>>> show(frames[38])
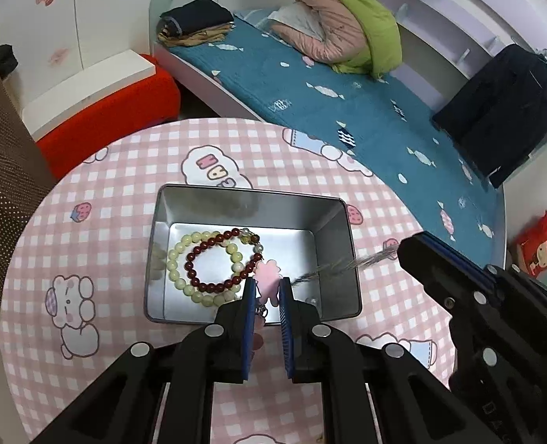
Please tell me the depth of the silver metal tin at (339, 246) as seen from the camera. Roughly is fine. 8 inches
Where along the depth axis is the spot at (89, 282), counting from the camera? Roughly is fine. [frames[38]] 7 inches
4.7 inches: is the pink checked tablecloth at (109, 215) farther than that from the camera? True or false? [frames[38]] true
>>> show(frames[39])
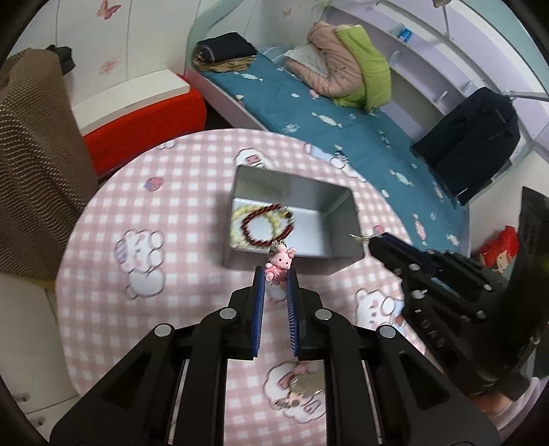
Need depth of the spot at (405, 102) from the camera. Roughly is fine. 48 inches
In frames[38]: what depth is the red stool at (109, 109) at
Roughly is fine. 28 inches
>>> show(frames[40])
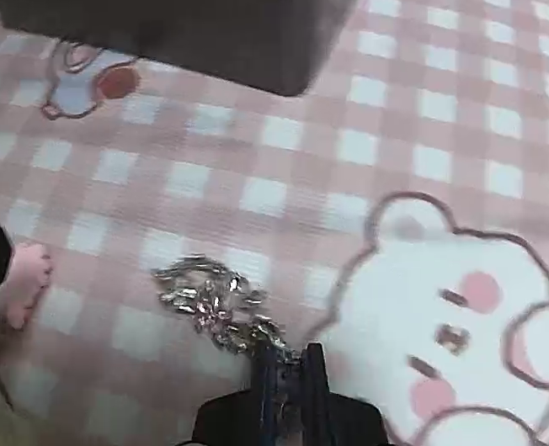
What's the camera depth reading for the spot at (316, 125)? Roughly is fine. 7 inches
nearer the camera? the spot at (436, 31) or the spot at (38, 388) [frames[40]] the spot at (38, 388)
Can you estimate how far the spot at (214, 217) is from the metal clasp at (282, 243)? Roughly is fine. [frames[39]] 6 inches
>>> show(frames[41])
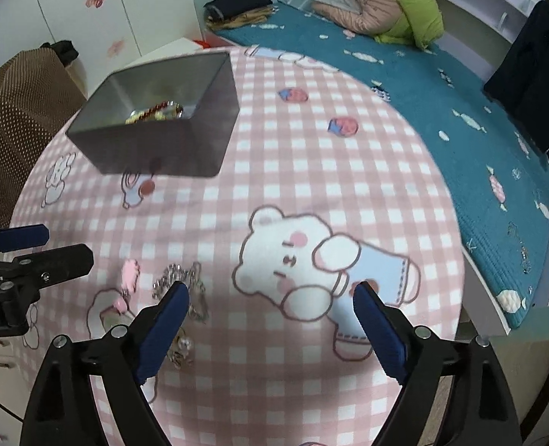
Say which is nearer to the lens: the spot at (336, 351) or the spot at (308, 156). the spot at (336, 351)
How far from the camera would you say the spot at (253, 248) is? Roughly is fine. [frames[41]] 6 inches
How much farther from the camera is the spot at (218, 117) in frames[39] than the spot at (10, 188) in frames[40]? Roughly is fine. 38 inches
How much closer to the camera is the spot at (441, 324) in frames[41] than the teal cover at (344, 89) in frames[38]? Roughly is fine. 32 inches
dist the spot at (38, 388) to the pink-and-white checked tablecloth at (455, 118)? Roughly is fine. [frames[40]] 6 inches
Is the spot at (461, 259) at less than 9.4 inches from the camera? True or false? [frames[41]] true
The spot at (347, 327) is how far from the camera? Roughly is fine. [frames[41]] 6 inches
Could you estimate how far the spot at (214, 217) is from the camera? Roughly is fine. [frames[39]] 10 inches
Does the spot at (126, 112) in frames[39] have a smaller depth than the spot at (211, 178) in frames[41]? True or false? false
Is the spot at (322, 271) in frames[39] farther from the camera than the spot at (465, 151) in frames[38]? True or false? false
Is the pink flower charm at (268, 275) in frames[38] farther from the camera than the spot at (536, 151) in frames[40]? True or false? false
